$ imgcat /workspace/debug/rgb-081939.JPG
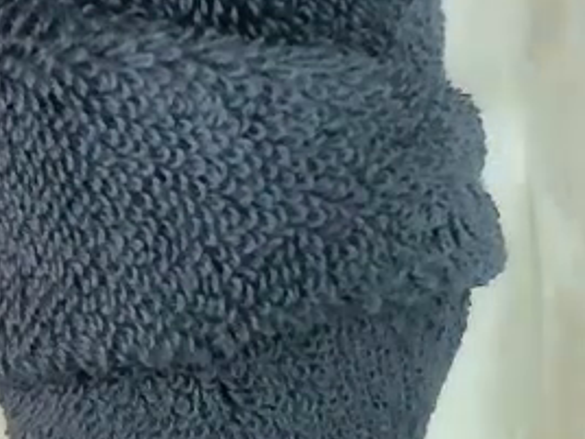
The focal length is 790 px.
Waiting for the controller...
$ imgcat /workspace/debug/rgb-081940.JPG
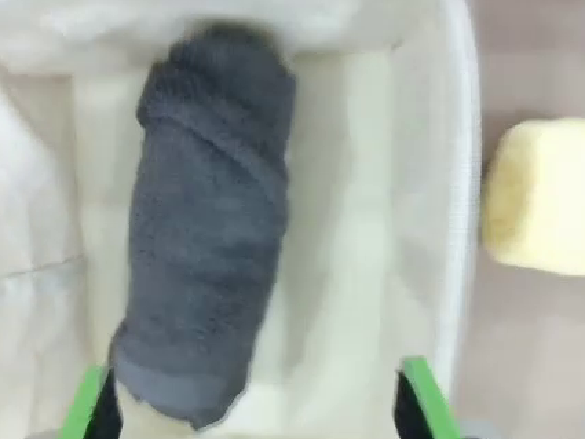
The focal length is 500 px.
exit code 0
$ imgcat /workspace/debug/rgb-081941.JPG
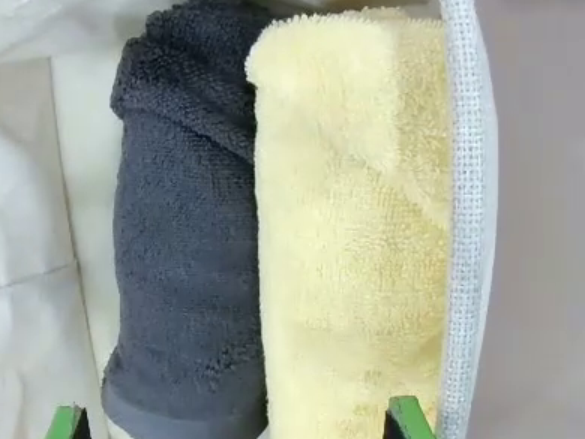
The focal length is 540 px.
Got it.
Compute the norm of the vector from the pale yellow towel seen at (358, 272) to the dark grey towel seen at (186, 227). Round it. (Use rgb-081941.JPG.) They're about 7 cm apart.
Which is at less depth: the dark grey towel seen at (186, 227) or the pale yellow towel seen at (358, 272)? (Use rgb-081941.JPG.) It looks like the pale yellow towel is nearer.
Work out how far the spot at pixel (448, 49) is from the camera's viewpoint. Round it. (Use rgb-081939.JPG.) 27 cm or so.
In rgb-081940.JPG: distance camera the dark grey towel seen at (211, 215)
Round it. 23 cm or so.
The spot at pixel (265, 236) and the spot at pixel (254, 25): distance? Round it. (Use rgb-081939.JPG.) Looks like 2 cm.
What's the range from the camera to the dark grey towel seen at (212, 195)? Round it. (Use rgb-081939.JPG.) It's 7 cm away.
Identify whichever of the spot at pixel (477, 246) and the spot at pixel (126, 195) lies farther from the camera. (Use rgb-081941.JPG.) The spot at pixel (126, 195), I'd say.
